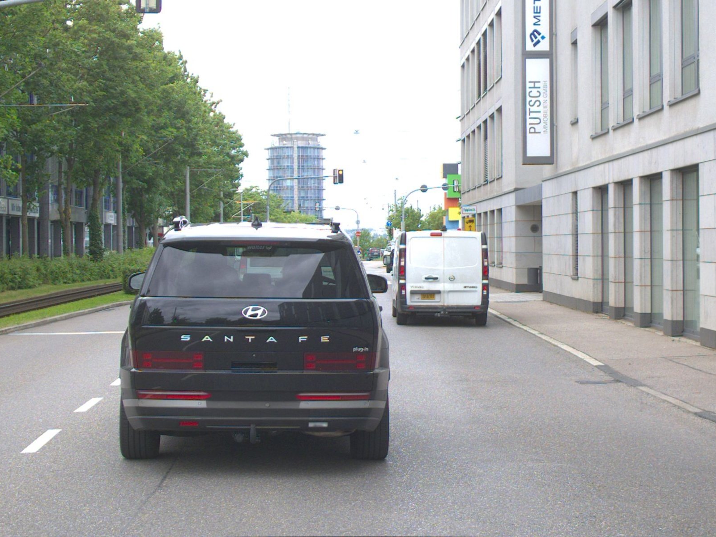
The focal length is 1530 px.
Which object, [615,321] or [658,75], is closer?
[658,75]

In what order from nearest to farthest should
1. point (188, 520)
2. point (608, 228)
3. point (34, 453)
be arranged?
point (188, 520) → point (34, 453) → point (608, 228)

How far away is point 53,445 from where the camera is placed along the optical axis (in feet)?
39.4

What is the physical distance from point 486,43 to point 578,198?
28.6 metres

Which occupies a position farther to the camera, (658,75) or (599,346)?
(658,75)

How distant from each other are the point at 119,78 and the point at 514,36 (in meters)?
19.7

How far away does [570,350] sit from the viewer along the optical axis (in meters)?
24.0

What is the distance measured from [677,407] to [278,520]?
8.08 metres

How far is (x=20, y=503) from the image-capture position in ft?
30.2

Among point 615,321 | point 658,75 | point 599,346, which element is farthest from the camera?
point 615,321

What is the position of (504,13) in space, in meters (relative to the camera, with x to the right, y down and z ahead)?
(5.46, -9.48, 57.30)

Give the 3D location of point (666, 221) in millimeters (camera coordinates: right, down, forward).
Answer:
(5672, -856, 28239)

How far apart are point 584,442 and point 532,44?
37237 mm

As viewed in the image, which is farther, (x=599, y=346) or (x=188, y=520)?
(x=599, y=346)

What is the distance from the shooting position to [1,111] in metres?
45.2

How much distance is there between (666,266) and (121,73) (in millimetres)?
40951

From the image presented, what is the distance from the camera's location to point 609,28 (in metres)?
33.6

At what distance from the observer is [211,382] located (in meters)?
9.63

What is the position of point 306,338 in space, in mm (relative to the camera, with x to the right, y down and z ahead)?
(-323, 436, 9597)

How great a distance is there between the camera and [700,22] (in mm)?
25548

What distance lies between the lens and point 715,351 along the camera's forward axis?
74.2 ft

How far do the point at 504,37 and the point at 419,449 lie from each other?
155ft

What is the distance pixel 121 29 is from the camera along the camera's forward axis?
6642cm
